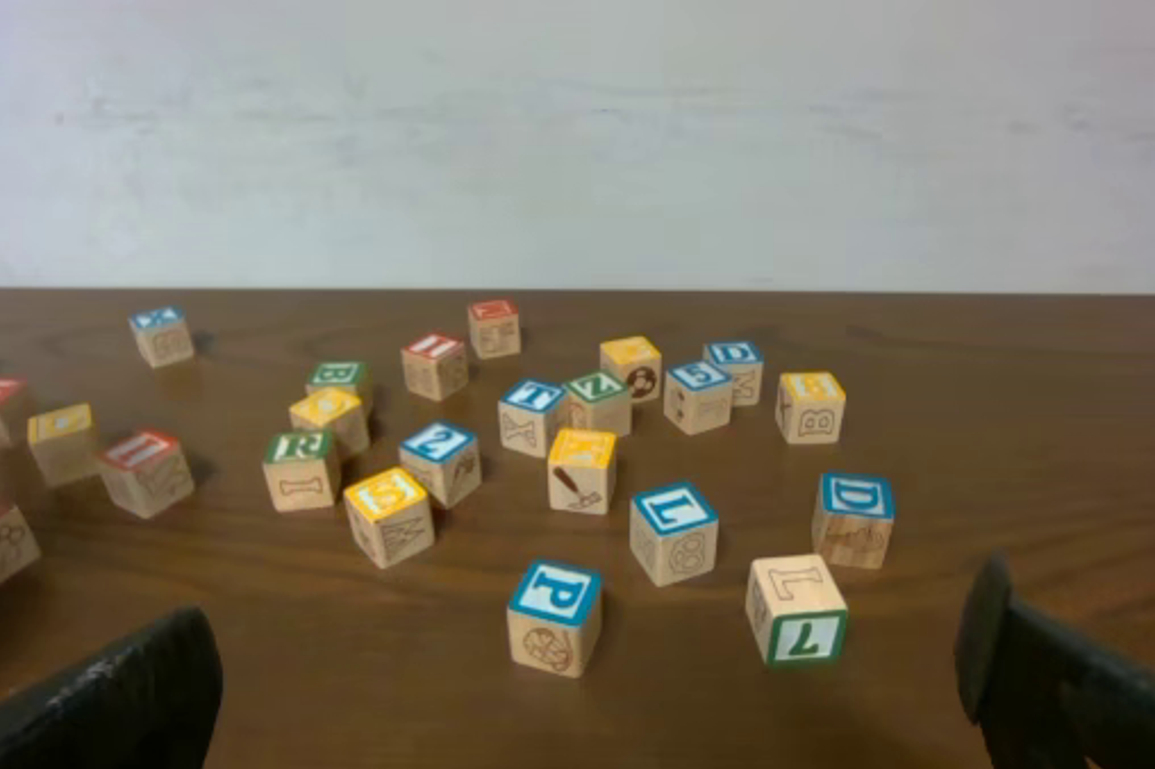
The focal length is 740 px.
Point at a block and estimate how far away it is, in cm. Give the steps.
Location: (553, 615)
Endpoints: (541, 670), (567, 564)
Size in the image = √((567 − 541)² + (670 − 564)²) = 109 px
Physical size ≈ 4.3 cm
Distance from the camera = focal length × physical size / size in the image = 740 × 4.3 / 109 = 29.2 cm
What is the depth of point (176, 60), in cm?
54.6
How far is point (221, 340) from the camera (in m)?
0.56
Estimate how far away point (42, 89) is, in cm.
56.1
